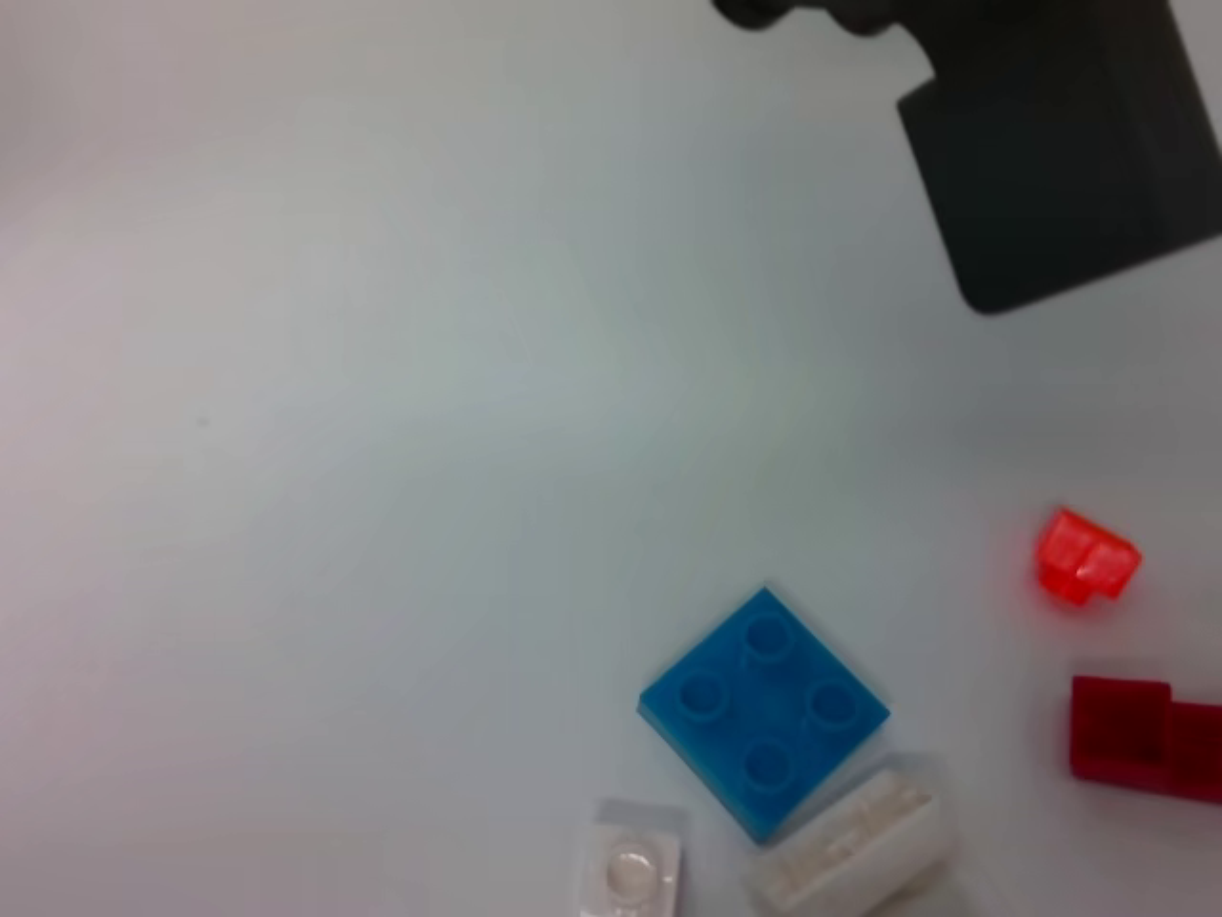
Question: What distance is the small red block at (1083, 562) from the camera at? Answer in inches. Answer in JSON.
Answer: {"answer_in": 8.3}

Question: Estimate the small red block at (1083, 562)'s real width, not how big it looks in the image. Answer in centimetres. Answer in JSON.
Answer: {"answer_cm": 1.6}

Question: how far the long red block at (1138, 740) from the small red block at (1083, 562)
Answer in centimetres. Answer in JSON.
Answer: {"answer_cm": 3.2}

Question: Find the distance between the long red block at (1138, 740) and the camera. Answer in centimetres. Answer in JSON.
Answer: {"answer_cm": 19.6}

